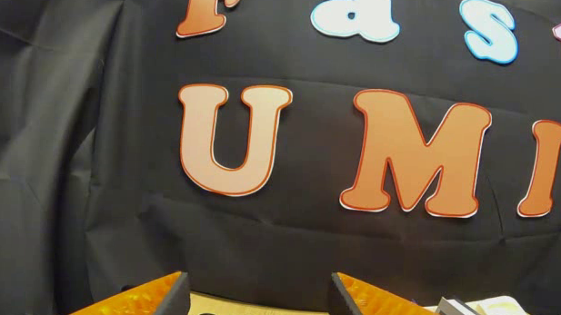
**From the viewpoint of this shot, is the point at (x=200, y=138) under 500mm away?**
No.

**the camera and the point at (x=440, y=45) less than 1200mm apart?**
Yes.

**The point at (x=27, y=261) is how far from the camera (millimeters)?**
Approximately 453mm.

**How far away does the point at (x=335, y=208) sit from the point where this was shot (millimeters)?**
Approximately 687mm.

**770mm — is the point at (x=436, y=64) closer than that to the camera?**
Yes.

